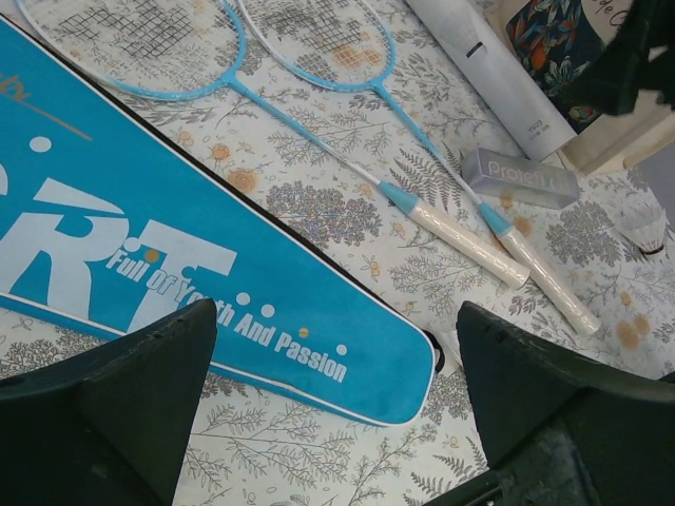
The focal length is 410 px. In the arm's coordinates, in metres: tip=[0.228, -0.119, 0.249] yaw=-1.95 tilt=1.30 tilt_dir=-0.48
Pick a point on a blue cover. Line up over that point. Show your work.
Blue cover: pixel (158, 253)
Going straight down, the gripper lands at: (243, 381)
Gap right in the image ~ -0.084 m
Gap up in the image ~ 0.102 m
Image right, in the arm's axes = (cos(yaw), sin(yaw)) = (cos(-1.95), sin(-1.95)) = (-0.370, -0.929)
Image up, in the arm's axes = (-sin(yaw), cos(yaw)) = (0.929, -0.370)
Move = gap right * image right + gap up * image up = -0.084 * (-0.370, -0.929) + 0.102 * (0.929, -0.370) = (0.126, 0.040) m
New position = tip + move = (0.228, -0.119) + (0.126, 0.040) = (0.354, -0.079) m
Distance to move = sqrt(0.126**2 + 0.040**2) = 0.132 m
Lined up to begin with (within 0.02 m)? 0.132 >= 0.02, so no
